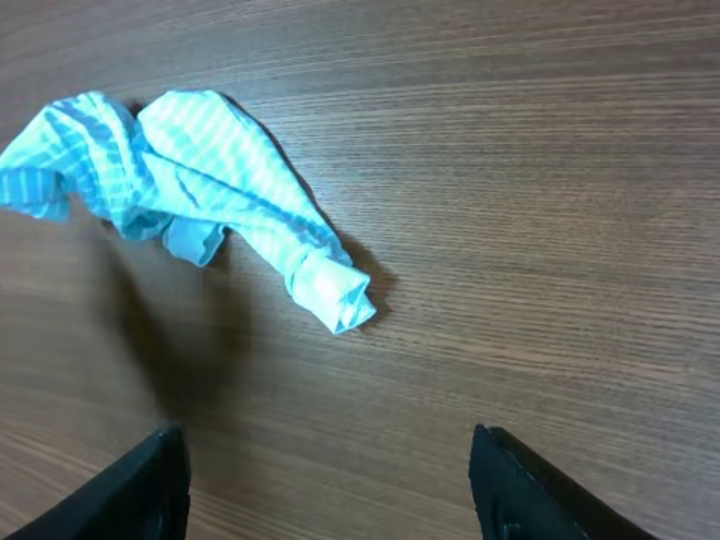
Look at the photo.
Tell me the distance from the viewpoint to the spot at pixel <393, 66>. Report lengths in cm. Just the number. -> 28
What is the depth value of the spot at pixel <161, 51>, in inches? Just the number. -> 14
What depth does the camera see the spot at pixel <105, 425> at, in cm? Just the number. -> 39
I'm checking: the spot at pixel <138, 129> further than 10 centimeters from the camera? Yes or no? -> Yes.
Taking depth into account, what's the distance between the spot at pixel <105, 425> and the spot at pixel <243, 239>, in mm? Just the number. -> 205
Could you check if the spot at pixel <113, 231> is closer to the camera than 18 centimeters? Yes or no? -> No.
